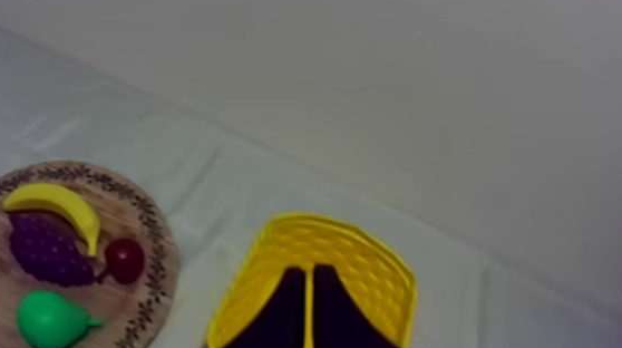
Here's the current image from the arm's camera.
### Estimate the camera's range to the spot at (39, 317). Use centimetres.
33.8 centimetres

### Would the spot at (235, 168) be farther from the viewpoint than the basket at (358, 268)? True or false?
true

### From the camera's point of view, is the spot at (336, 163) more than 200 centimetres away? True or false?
false

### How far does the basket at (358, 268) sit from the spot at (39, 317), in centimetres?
35.4 centimetres

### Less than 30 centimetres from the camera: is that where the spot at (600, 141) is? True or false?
false

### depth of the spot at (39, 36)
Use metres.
0.676 metres

